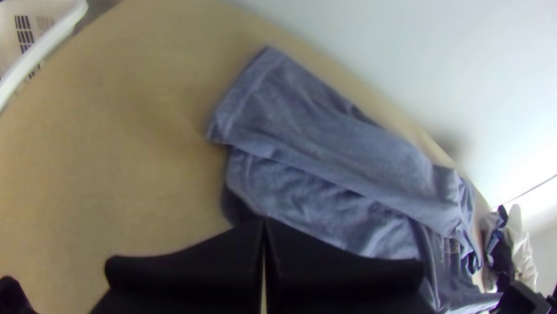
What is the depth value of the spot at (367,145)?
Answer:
About 31.5 cm.
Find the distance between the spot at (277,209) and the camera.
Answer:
Somewhere near 21.9 cm.
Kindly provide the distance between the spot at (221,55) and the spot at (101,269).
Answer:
Approximately 27.1 cm.
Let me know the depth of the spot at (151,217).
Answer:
16.6 cm.
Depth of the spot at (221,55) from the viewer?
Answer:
Estimated at 27.6 cm.
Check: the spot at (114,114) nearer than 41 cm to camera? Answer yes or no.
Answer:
yes
